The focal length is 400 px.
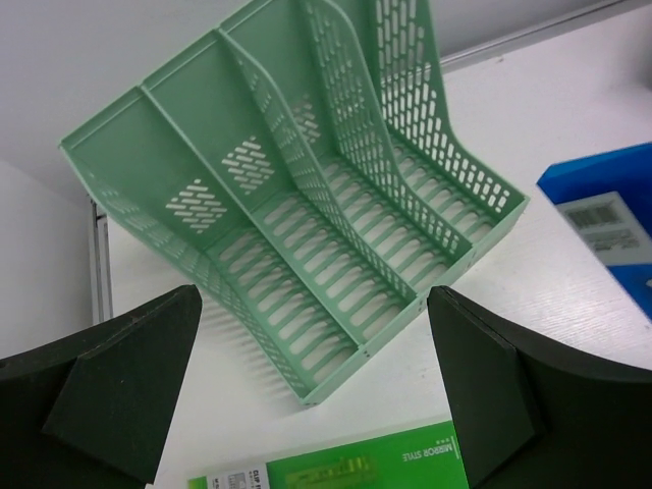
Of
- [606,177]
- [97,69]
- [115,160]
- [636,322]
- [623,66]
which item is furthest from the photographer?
[623,66]

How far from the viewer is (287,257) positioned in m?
0.535

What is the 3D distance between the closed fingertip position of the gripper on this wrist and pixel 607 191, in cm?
21.0

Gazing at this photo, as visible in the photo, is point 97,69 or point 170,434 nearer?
point 170,434

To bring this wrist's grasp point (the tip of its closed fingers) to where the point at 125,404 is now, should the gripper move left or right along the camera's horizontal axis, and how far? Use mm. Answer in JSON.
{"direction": "left", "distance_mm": 44}

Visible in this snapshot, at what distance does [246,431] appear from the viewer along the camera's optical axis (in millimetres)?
466

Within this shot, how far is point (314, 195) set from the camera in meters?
0.500

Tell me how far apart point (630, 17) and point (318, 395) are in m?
0.700

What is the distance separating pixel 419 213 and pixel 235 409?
1.060 feet

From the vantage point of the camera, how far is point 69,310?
60.9cm

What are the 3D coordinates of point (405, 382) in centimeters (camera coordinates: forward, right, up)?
(45.7, 8.9, -15.3)

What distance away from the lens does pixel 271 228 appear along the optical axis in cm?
55.3

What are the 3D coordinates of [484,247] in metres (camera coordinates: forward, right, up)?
(0.448, 0.175, 0.003)

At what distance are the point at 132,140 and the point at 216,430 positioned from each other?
0.338m

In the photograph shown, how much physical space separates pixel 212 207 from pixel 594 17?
64.3 cm

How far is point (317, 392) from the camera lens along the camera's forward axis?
398 mm

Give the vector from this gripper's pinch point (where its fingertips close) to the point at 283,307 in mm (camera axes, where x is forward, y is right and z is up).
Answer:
(362, -52, -57)

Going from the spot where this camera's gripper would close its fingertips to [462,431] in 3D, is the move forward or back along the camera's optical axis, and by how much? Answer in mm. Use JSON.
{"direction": "back", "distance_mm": 34}

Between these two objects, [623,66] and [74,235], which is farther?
[74,235]

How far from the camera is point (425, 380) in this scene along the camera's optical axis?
0.455 m

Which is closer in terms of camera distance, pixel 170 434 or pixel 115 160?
pixel 115 160

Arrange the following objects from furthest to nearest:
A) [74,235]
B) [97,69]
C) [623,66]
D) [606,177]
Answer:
1. [74,235]
2. [623,66]
3. [97,69]
4. [606,177]

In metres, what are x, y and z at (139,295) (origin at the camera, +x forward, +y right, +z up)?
(0.553, -0.265, -0.064)

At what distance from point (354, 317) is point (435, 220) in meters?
0.153

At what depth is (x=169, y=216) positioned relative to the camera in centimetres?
44.1

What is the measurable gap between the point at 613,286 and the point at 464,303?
1.466 feet

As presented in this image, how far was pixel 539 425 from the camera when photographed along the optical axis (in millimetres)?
73
